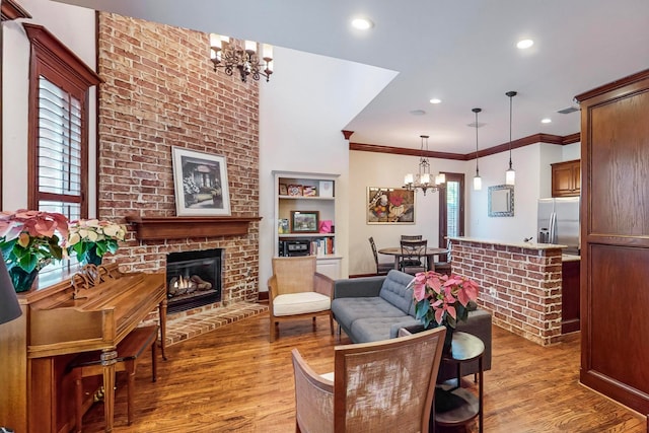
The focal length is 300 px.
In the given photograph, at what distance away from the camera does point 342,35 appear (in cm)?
246

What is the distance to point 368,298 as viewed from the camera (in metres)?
3.44

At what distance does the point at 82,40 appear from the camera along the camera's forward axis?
9.26 feet

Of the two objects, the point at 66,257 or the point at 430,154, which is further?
the point at 430,154

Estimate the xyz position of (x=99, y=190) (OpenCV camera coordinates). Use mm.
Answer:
(-2316, -272, 3129)

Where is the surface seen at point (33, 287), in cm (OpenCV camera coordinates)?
(-161, 39, 169)

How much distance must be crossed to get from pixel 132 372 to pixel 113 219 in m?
1.84

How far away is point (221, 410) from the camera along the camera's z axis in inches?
85.2

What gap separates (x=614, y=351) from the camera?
2.25m

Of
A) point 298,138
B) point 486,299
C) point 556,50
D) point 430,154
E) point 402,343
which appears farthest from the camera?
point 430,154

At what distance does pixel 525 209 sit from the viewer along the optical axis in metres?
5.85

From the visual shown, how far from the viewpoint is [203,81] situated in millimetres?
4012

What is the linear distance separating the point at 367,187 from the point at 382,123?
172cm

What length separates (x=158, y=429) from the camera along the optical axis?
196cm

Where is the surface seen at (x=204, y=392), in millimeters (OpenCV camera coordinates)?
(-936, 1375, 2365)

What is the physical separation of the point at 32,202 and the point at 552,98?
5326 mm

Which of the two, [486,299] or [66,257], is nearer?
[66,257]

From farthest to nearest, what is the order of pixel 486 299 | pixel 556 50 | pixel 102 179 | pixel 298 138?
pixel 298 138 > pixel 486 299 > pixel 102 179 > pixel 556 50

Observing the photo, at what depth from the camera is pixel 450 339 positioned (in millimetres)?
1897

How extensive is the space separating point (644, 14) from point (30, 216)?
3996 mm

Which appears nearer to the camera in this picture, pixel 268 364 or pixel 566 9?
pixel 566 9

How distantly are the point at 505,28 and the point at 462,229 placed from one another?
556 centimetres

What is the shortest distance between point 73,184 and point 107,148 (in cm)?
60
